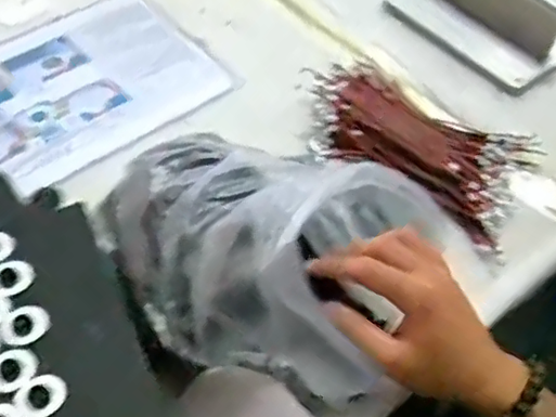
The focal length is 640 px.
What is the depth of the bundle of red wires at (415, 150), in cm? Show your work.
Opposite edges: (315, 74), (534, 170)
Real size ≈ 23.5 cm
Size in the image = √((534 - 315)² + (170 - 74)²) = 239 px
Depth = focal length · real size / size in the image = 640 · 23.5 / 239 = 62.9 cm
